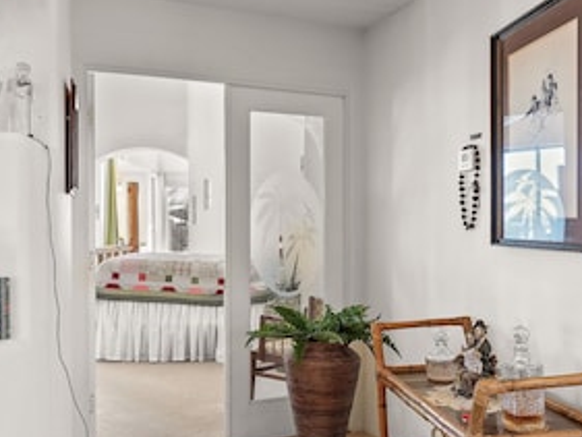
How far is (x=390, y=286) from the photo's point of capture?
3.91 metres

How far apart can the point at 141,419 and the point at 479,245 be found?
102 inches

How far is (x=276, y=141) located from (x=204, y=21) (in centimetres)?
81

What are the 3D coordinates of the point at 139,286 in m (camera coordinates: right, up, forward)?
(-1.41, -0.64, 6.18)

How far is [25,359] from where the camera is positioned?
2.08 metres

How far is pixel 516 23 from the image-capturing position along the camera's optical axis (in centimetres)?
264

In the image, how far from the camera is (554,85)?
2.39 meters

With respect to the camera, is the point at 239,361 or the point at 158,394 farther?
the point at 158,394

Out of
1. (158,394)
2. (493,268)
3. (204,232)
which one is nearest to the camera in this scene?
(493,268)

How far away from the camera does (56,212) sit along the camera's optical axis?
2564 mm

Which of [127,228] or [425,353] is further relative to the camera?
[127,228]

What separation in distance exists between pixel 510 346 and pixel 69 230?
6.53 ft

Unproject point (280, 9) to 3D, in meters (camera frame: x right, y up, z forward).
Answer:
(-0.06, 1.21, 3.92)

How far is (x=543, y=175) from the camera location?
2.46 metres

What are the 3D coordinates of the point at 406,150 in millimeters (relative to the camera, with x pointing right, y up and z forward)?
(642, 376, 3738)

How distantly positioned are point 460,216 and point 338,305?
1331mm

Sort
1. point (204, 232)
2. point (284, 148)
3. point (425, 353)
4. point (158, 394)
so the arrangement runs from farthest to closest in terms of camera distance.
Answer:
point (204, 232), point (158, 394), point (284, 148), point (425, 353)

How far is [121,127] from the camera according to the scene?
8175mm

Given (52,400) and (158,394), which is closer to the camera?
(52,400)

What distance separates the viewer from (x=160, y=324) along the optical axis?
6.12 m

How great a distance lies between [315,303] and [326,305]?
202 mm

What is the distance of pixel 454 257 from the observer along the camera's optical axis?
3190 mm

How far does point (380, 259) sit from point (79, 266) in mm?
1747
